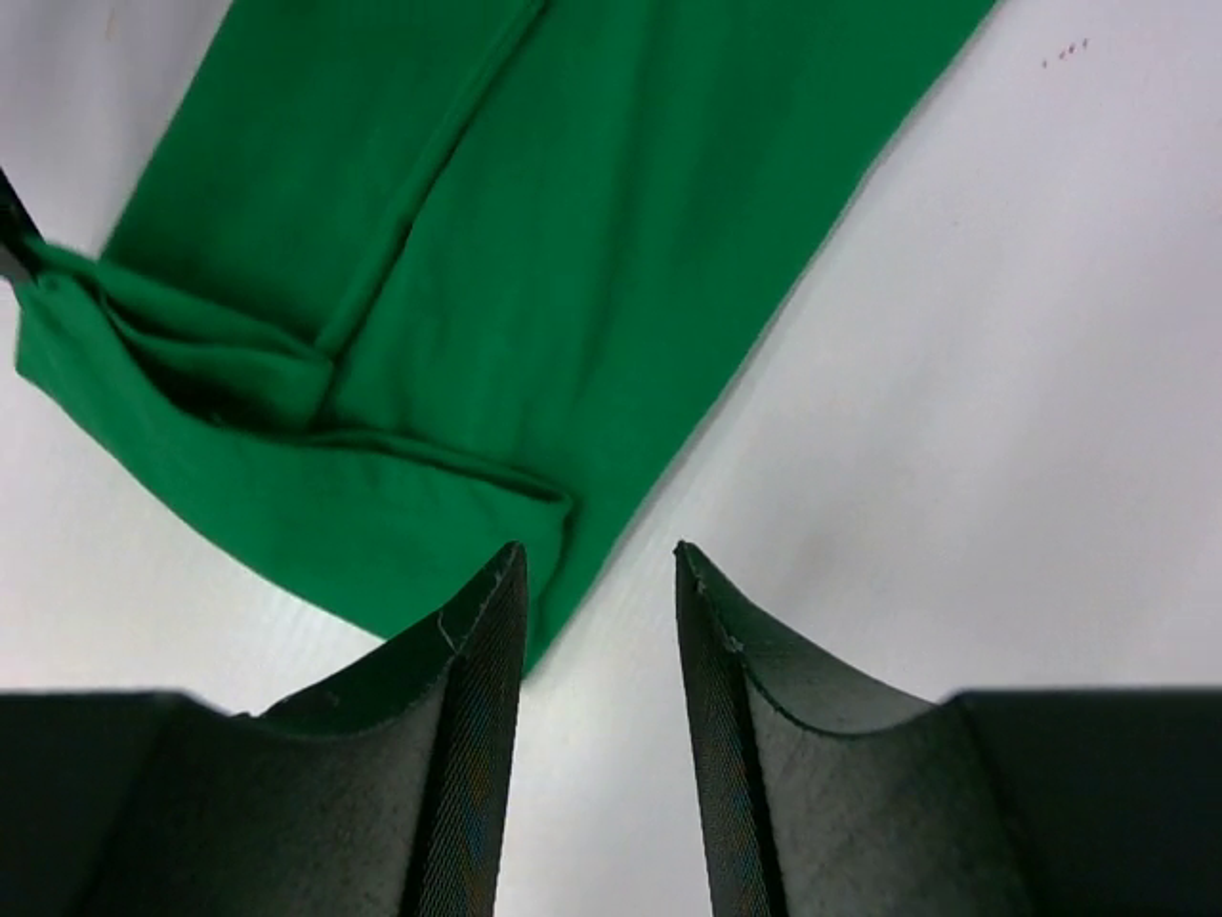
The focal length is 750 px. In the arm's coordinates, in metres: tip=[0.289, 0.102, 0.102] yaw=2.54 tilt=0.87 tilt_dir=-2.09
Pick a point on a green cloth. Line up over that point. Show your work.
Green cloth: pixel (443, 262)
Going straight down, the gripper lands at: (627, 524)
Error right in the picture ≈ -0.058 m
Error up in the picture ≈ 0.084 m
Picture right, in the arm's axes = (cos(yaw), sin(yaw)) = (cos(2.54), sin(2.54)) = (-0.824, 0.566)
Picture up, in the arm's axes = (-sin(yaw), cos(yaw)) = (-0.566, -0.824)
Move = error right × picture right + error up × picture up = -0.058 × (-0.824, 0.566) + 0.084 × (-0.566, -0.824) = (0.000, -0.102) m
Target = tip + move = (0.289, 0.102) + (0.000, -0.102) = (0.289, 0.000) m
Distance to move = √(0.000² + (-0.102)²) = 0.102 m
Lined up before the move (within 0.02 m)? 0.102 ≥ 0.02, so no
